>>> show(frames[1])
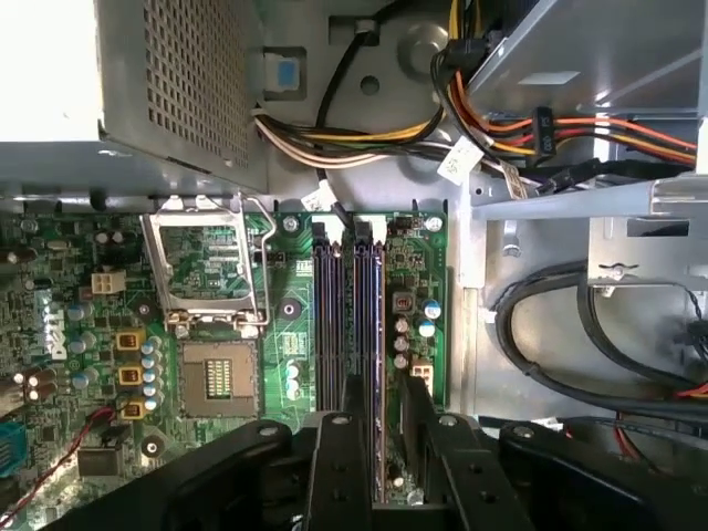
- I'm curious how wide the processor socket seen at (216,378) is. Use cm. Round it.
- 4 cm or so.
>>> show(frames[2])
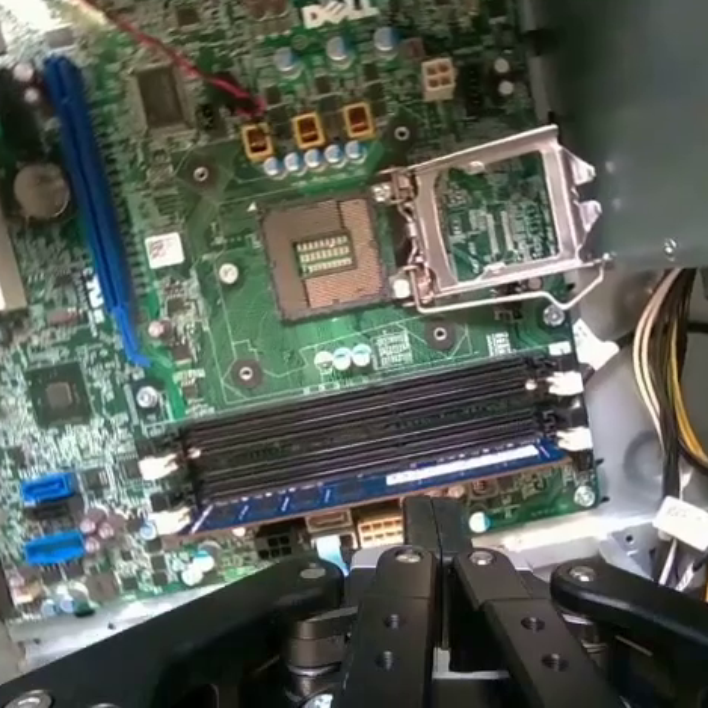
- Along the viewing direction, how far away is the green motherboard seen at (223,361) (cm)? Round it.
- 22 cm or so.
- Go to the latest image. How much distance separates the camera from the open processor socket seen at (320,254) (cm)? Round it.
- Approximately 22 cm.
